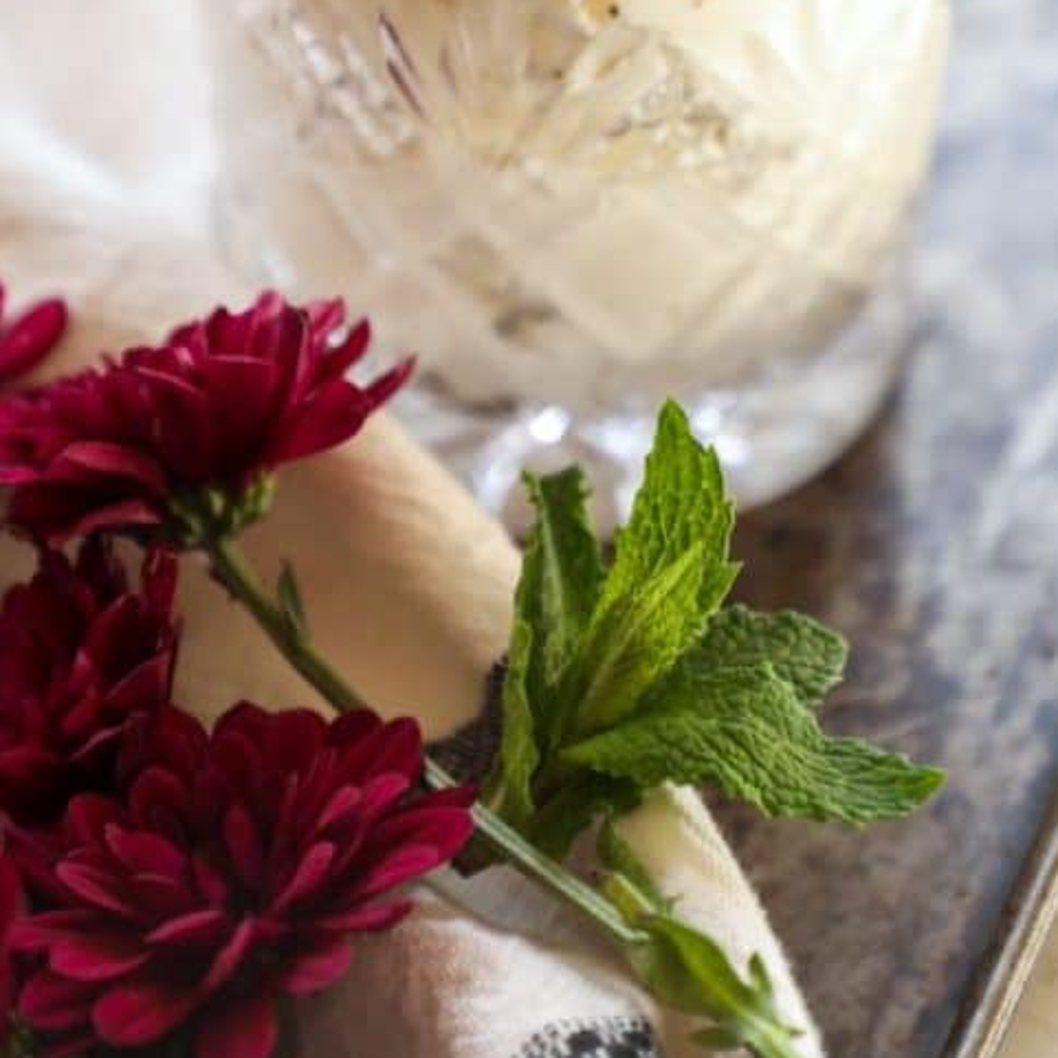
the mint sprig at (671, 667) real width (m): 0.039
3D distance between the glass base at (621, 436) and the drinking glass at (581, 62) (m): 0.057
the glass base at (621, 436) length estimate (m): 0.068
